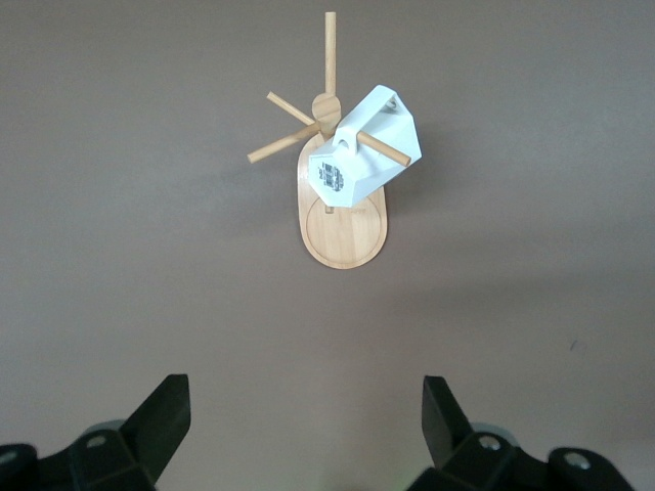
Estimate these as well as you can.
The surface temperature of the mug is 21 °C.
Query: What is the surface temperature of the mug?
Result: 21 °C
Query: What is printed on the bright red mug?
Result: The mug is not bright red but a pale bluish white, and it bears a small dark printed mark.
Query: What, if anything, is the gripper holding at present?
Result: Nothing; it is empty.
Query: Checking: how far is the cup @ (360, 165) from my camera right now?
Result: Around 15 inches
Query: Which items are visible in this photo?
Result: A wooden rack with pegs, a pale mug hanging on it, and two dark gripper fingers are visible on or above a plain grey surface.
